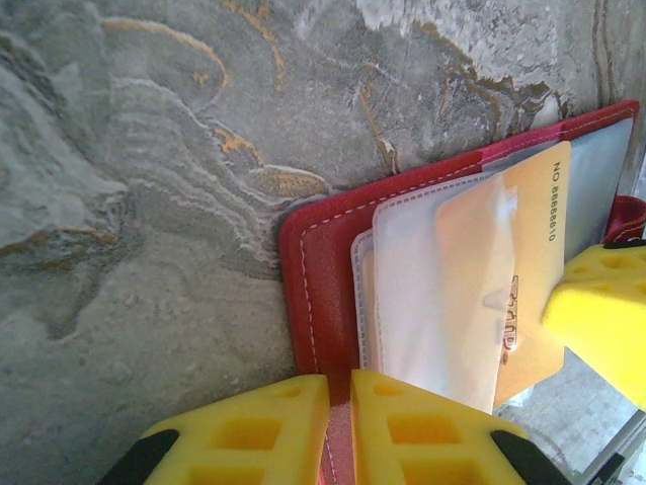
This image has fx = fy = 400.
Of the surface at (x=372, y=355) and the surface at (x=96, y=450), nearest the camera position is the surface at (x=96, y=450).
From the lens, the surface at (x=500, y=130) is about 10.8 centimeters away.
Along the optical axis, the surface at (x=577, y=190) is offset behind the surface at (x=120, y=296) by 7.6 centimeters.
From the lens, the surface at (x=443, y=280) is about 9.9 centimeters away.
